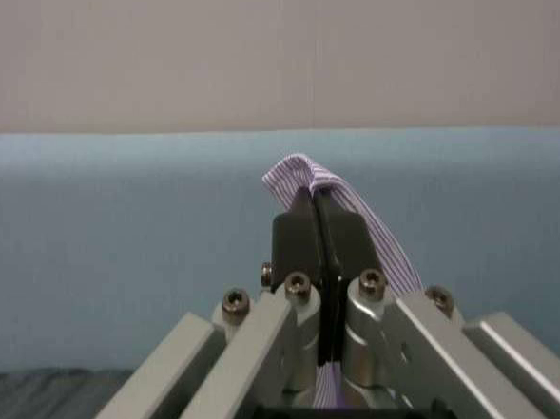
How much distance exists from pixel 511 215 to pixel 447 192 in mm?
135

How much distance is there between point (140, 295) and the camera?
614 millimetres

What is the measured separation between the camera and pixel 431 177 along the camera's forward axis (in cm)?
55.3

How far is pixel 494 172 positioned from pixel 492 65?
156 mm

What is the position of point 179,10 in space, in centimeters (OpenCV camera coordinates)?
(-17.5, -25.9, 53.4)

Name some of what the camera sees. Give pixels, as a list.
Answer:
- striped cloth (312, 179)

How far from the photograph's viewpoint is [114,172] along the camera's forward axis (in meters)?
0.56

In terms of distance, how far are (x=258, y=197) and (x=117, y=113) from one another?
0.997 feet

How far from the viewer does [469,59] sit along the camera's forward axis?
0.57 m

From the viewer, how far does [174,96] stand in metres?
0.59

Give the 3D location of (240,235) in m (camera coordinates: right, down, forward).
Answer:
(-0.075, 0.036, 0.575)

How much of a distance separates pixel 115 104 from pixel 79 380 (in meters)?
0.42

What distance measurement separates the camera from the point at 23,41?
1.830 ft

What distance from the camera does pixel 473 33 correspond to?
55.8 cm

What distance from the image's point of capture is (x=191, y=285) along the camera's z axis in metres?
0.61
